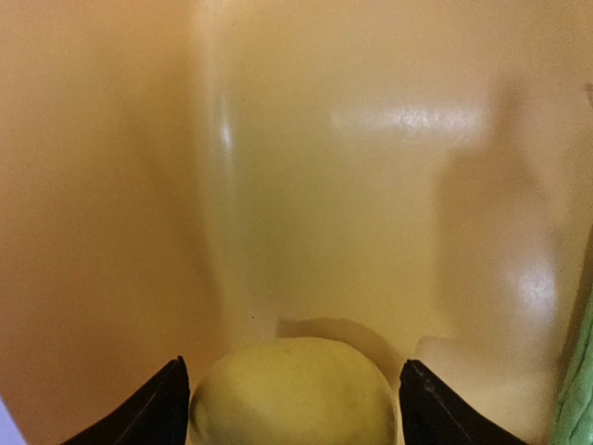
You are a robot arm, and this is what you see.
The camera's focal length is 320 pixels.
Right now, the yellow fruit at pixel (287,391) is 0.5 inches from the gripper tips.
